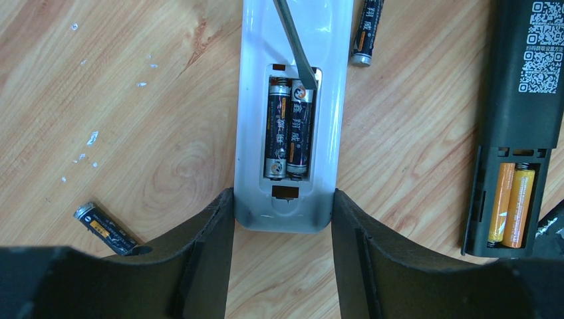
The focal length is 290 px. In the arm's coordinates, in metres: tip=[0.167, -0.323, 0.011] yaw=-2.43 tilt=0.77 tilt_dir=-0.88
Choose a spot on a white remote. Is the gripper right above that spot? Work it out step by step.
White remote: pixel (256, 100)
Where the gripper would land: (284, 195)
Offset right in the picture ~ -0.013 m
Offset up in the picture ~ 0.047 m
Picture right, in the arm's axes = (cos(yaw), sin(yaw)) = (cos(-2.43), sin(-2.43)) = (-0.757, -0.653)
Picture up, in the arm's axes = (-sin(yaw), cos(yaw)) = (0.653, -0.757)
Move = offset right * picture right + offset up * picture up = -0.013 * (-0.757, -0.653) + 0.047 * (0.653, -0.757) = (0.041, -0.027) m
Goal = tip + move = (0.167, -0.323) + (0.041, -0.027) = (0.208, -0.350) m
Distance to move = sqrt(0.041**2 + (-0.027)**2) = 0.049 m
Lined up (within 0.02 m)? 0.049 >= 0.02, so no
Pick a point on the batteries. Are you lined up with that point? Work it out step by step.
Batteries: pixel (278, 133)
Where the gripper would land: (284, 195)
Offset right in the picture ~ -0.004 m
Offset up in the picture ~ 0.032 m
Picture right, in the arm's axes = (cos(yaw), sin(yaw)) = (cos(-2.43), sin(-2.43)) = (-0.757, -0.653)
Picture up, in the arm's axes = (-sin(yaw), cos(yaw)) = (0.653, -0.757)
Move = offset right * picture right + offset up * picture up = -0.004 * (-0.757, -0.653) + 0.032 * (0.653, -0.757) = (0.024, -0.022) m
Goal = tip + move = (0.167, -0.323) + (0.024, -0.022) = (0.191, -0.345) m
Distance to move = sqrt(0.024**2 + (-0.022)**2) = 0.033 m
Lined up (within 0.02 m)? 0.033 >= 0.02, so no
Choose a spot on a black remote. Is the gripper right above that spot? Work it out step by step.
Black remote: pixel (525, 80)
Where the gripper would land: (284, 195)
Offset right in the picture ~ 0.113 m
Offset up in the picture ~ 0.060 m
Picture right, in the arm's axes = (cos(yaw), sin(yaw)) = (cos(-2.43), sin(-2.43)) = (-0.757, -0.653)
Picture up, in the arm's axes = (-sin(yaw), cos(yaw)) = (0.653, -0.757)
Move = offset right * picture right + offset up * picture up = 0.113 * (-0.757, -0.653) + 0.060 * (0.653, -0.757) = (-0.046, -0.119) m
Goal = tip + move = (0.167, -0.323) + (-0.046, -0.119) = (0.121, -0.442) m
Distance to move = sqrt((-0.046)**2 + (-0.119)**2) = 0.128 m
Lined up (within 0.02 m)? 0.128 >= 0.02, so no
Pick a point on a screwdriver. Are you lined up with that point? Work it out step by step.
Screwdriver: pixel (292, 40)
Where the gripper would land: (284, 195)
Offset right in the picture ~ 0.002 m
Offset up in the picture ~ 0.071 m
Picture right, in the arm's axes = (cos(yaw), sin(yaw)) = (cos(-2.43), sin(-2.43)) = (-0.757, -0.653)
Picture up, in the arm's axes = (-sin(yaw), cos(yaw)) = (0.653, -0.757)
Move = offset right * picture right + offset up * picture up = 0.002 * (-0.757, -0.653) + 0.071 * (0.653, -0.757) = (0.045, -0.055) m
Goal = tip + move = (0.167, -0.323) + (0.045, -0.055) = (0.212, -0.378) m
Distance to move = sqrt(0.045**2 + (-0.055)**2) = 0.071 m
Lined up (within 0.02 m)? 0.071 >= 0.02, so no
